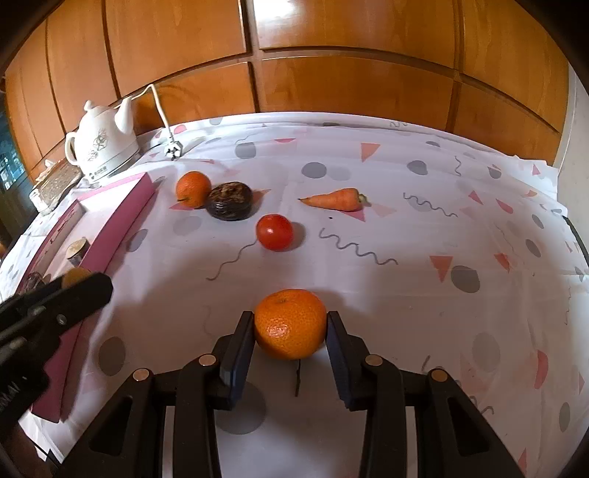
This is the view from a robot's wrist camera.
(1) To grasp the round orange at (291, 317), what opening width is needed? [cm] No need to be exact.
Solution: around 4 centimeters
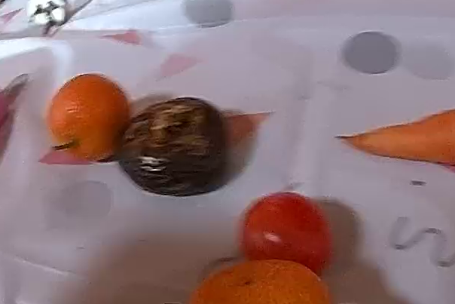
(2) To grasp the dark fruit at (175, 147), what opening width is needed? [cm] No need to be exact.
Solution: around 4 centimeters
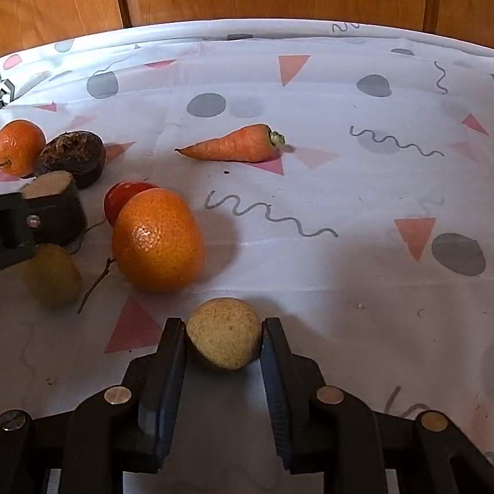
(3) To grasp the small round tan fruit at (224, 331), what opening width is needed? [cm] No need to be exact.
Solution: around 2 centimeters
